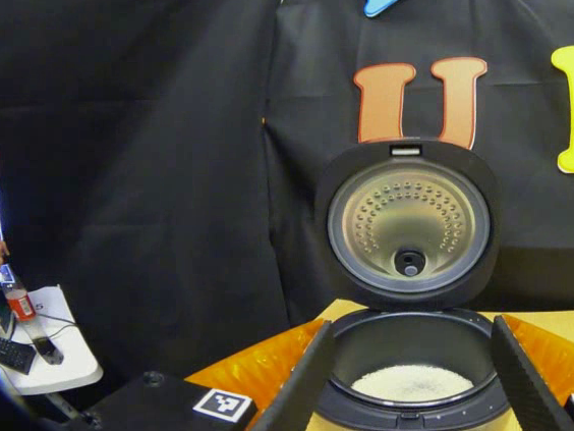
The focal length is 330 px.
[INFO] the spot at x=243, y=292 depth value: 0.877 metres
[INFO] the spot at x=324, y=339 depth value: 0.138 metres
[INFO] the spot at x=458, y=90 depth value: 0.531 metres
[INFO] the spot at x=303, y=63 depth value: 0.776 metres
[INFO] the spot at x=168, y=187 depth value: 0.770 metres
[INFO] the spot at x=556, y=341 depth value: 0.085 metres
